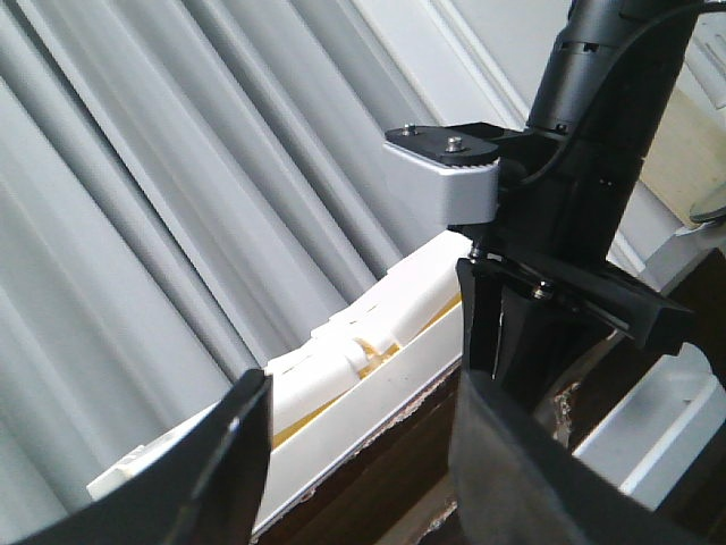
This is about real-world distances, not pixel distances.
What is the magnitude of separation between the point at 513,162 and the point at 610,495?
0.179m

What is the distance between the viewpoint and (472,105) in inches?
43.73

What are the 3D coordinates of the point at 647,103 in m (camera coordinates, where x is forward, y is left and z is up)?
(0.226, -0.113, 0.058)

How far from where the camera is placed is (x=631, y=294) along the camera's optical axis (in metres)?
0.200

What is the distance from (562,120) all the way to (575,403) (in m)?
0.129

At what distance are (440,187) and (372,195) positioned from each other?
0.823m

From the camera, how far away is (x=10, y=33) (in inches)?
33.78

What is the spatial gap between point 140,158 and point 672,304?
829 millimetres

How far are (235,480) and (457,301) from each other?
0.304m

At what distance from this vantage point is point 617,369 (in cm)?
27.3

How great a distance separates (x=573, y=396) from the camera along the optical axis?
262mm

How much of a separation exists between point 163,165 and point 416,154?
2.530ft

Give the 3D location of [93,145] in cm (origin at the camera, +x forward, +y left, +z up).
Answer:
(84.5, 40.5, 15.5)

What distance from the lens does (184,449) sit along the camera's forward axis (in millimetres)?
79

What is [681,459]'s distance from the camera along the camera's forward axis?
231 millimetres

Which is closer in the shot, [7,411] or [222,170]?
[7,411]

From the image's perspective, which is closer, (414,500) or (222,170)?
(414,500)

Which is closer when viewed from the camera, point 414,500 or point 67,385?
point 414,500

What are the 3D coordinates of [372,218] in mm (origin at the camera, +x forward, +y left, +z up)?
(985, -16, 55)

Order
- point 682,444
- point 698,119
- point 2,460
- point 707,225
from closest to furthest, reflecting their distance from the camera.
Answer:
point 682,444 → point 2,460 → point 707,225 → point 698,119

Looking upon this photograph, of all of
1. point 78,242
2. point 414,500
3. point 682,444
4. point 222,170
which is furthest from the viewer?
point 222,170

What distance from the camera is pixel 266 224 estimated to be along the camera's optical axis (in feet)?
2.904

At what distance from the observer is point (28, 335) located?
2.431ft
